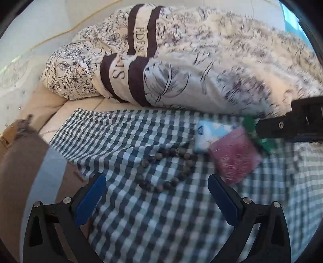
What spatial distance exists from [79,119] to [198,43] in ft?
1.446

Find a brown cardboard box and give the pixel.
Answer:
[26, 162]

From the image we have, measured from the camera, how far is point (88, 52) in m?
0.386

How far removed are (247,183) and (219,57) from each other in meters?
0.279

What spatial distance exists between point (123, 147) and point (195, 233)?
0.175 m

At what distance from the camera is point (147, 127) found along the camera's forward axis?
0.762 feet

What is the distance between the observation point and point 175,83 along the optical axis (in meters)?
0.210

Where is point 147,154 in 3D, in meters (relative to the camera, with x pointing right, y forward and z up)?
(-0.015, 0.193, -0.026)

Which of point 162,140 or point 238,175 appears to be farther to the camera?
point 162,140

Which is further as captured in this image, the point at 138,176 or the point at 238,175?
the point at 138,176

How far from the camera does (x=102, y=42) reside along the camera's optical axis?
15.75 inches

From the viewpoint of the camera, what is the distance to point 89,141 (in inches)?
9.48

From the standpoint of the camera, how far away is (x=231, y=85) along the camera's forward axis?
0.179m

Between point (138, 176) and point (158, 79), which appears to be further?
point (158, 79)

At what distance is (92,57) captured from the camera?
271 millimetres

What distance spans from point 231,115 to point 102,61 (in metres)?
0.326

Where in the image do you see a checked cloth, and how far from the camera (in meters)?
[125,218], 0.136 meters

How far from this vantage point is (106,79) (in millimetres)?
260

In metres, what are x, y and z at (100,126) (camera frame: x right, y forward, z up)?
(-0.129, 0.265, 0.027)
